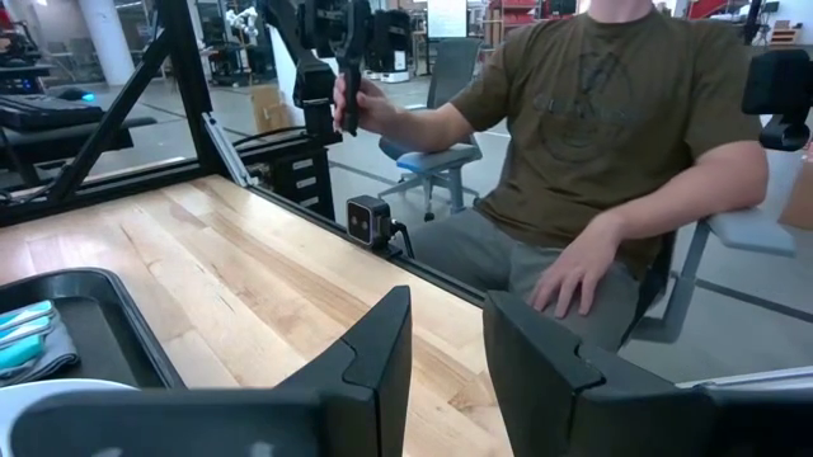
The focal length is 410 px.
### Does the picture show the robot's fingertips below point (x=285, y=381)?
No.

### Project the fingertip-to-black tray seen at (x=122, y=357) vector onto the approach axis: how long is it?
The fingertips would draw level with the black tray seen at (x=122, y=357) after a forward move of 16.5 cm.

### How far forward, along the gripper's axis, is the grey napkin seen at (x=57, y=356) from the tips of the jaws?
Ignoring sideways offset, the grey napkin seen at (x=57, y=356) is ahead of the fingertips along the gripper's axis by 15.6 cm.

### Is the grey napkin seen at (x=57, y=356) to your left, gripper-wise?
Yes

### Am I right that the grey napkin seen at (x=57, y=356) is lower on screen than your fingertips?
Yes.

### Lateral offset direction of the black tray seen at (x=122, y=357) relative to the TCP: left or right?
Measured against the claw, the black tray seen at (x=122, y=357) lies left.

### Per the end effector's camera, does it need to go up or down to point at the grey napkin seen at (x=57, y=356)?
In the gripper's camera frame, the direction toward the grey napkin seen at (x=57, y=356) is down.

